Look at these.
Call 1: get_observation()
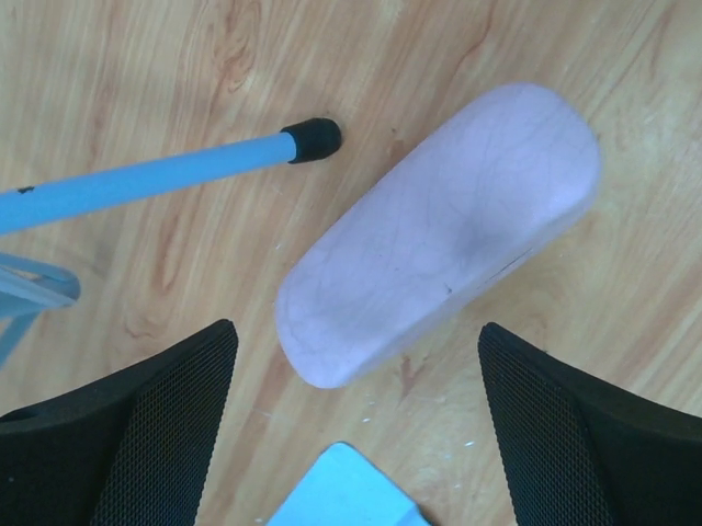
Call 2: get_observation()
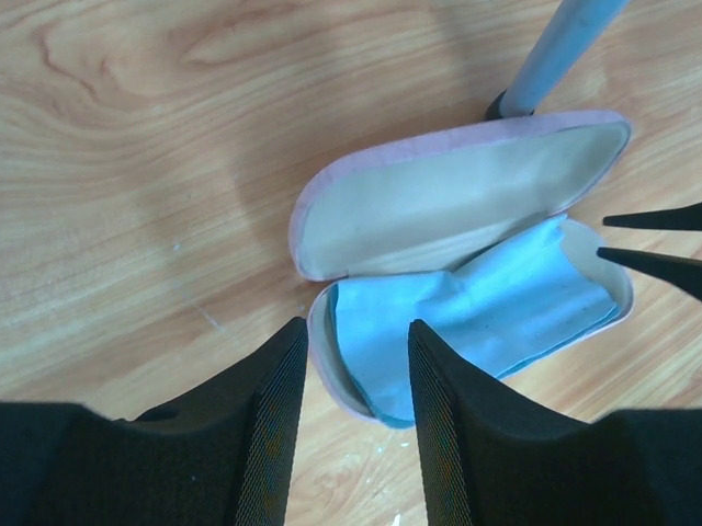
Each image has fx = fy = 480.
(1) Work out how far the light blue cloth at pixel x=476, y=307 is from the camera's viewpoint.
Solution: 21.0 centimeters.
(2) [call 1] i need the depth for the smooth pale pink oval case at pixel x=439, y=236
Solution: 18.1 centimeters.
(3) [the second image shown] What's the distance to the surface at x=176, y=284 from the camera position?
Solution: 18.2 centimeters.
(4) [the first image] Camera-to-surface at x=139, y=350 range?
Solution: 30.8 centimeters.
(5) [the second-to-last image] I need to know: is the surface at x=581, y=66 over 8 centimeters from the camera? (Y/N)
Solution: Y.
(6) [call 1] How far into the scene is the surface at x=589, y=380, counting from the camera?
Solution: 9.4 centimeters.
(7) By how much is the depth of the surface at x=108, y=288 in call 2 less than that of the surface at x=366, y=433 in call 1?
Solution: 8.0 centimeters.
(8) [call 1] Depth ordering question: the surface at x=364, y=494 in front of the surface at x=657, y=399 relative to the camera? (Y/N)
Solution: N.
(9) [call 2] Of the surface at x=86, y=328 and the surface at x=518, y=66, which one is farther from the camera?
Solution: The surface at x=518, y=66.
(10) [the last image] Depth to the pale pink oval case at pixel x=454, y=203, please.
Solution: 20.9 centimeters.
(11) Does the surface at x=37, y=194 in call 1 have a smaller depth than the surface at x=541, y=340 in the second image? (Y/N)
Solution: Y.
